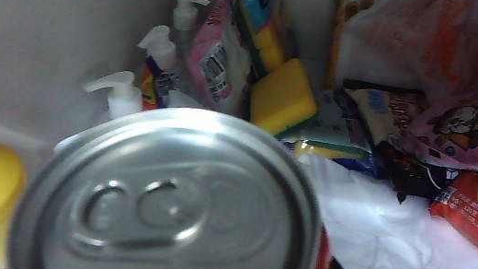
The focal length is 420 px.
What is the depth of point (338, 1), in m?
0.535
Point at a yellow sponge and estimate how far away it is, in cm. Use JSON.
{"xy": [281, 97], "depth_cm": 46.3}
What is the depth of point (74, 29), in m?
0.342
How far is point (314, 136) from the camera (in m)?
0.433
